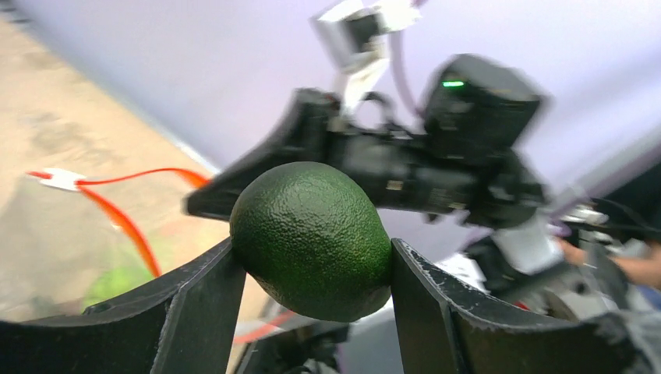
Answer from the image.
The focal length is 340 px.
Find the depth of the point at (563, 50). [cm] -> 50.2 centimeters.
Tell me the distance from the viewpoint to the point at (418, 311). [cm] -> 9.6 centimeters.
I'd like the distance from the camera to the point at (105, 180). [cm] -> 50.7 centimeters.
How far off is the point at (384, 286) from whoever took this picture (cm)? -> 12.4 centimeters.
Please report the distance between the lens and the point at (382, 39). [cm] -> 20.8 centimeters.
